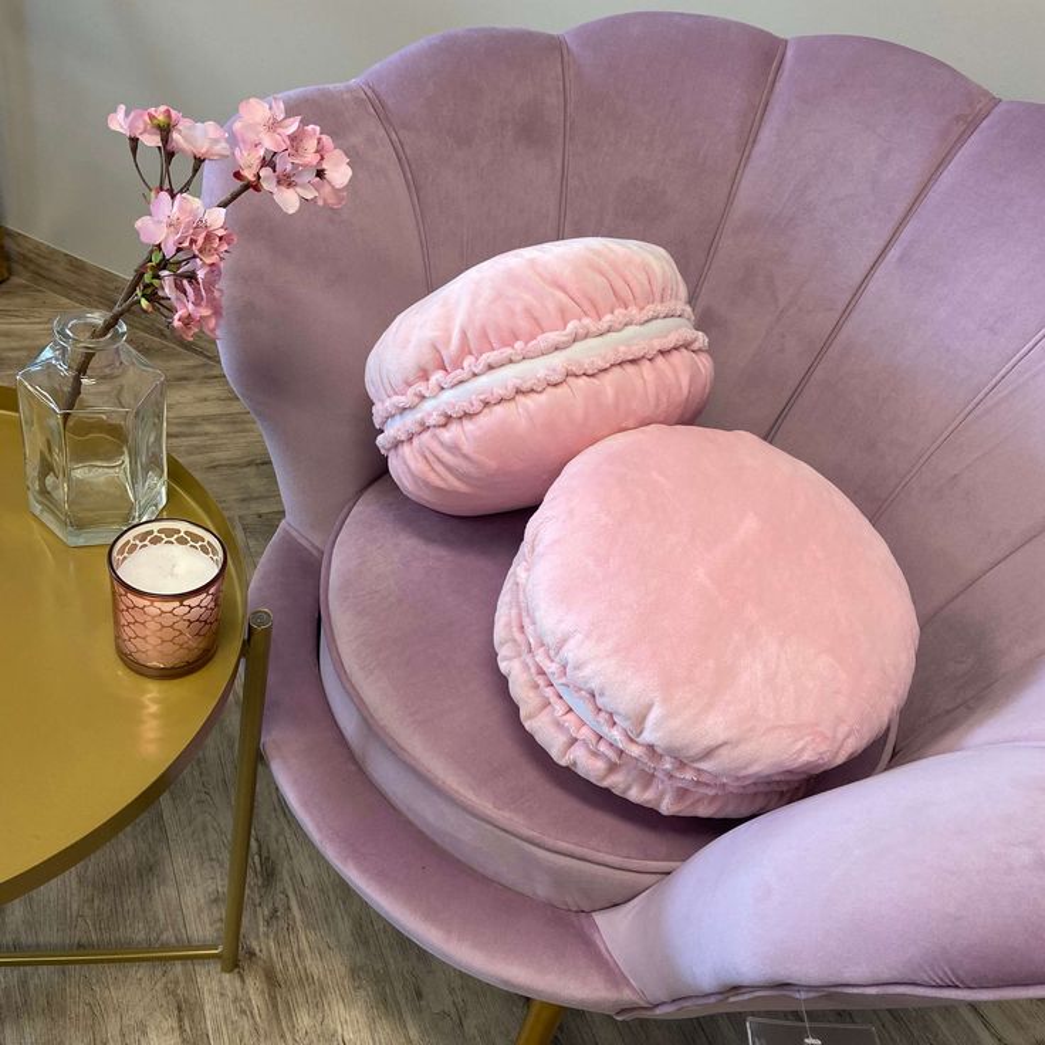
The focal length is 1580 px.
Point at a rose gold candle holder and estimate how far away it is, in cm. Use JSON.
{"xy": [166, 611], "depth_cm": 106.0}
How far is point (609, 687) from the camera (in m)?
1.08
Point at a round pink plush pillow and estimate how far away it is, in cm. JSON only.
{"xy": [702, 624], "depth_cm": 110.3}
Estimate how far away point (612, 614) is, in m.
1.10
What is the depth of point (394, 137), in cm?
133.5
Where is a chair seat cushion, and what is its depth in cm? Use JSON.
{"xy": [466, 710], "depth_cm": 121.2}
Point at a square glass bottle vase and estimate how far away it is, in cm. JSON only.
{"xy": [94, 432], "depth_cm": 115.6}
